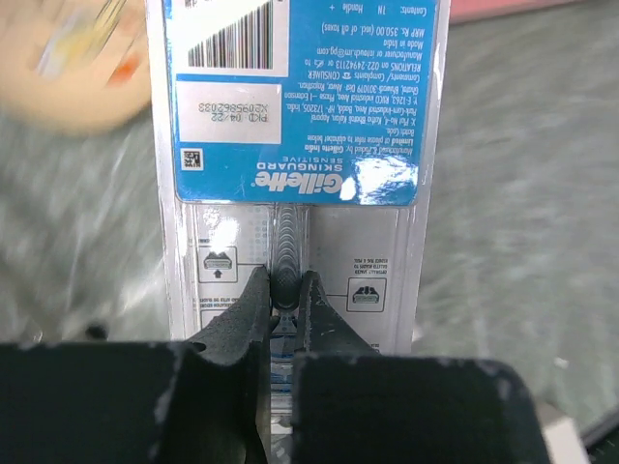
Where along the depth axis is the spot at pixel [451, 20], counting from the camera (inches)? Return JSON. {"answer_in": 14.1}
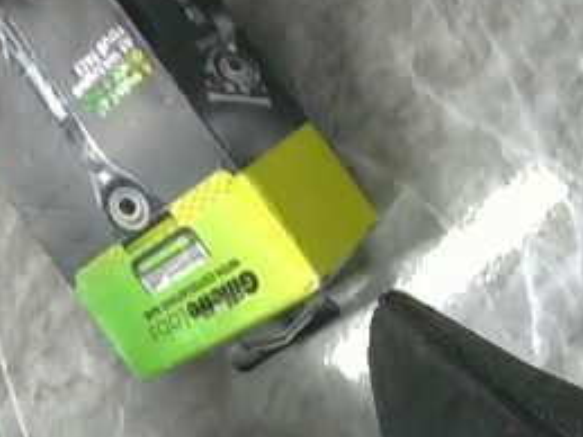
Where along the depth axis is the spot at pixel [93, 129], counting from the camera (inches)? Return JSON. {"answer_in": 11.6}
